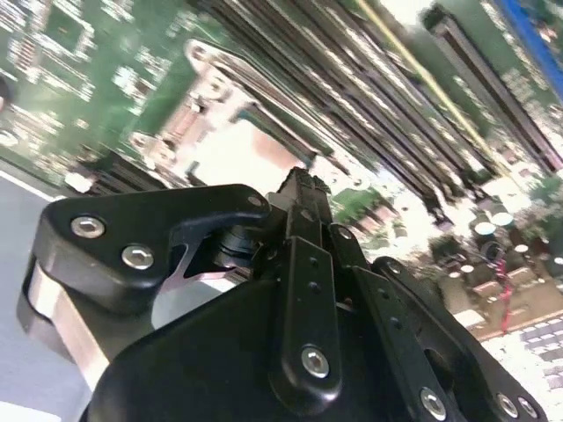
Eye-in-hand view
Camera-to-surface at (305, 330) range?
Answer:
6.8 centimeters
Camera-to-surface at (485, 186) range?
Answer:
16.0 centimeters
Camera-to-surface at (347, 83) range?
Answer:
14.0 centimeters
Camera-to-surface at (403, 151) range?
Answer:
15.9 centimeters
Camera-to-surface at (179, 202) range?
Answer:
9.2 centimeters
